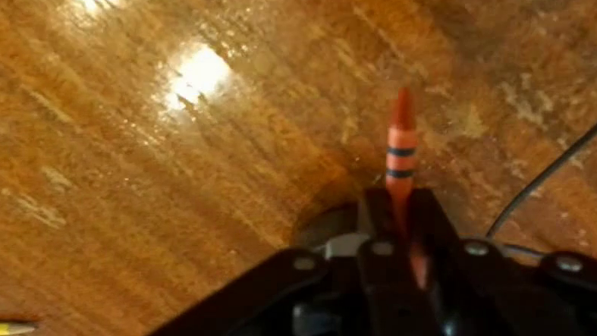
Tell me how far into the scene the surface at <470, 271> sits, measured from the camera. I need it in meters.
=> Estimated at 0.120 m.
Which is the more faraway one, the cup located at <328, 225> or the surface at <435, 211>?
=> The cup located at <328, 225> is deeper.
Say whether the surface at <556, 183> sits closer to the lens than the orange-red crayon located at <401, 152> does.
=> Nope
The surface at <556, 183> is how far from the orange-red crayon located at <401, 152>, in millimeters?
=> That's roughly 134 mm.
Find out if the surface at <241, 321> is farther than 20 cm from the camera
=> Nope
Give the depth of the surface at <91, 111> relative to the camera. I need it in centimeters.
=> 25.1 cm or so.
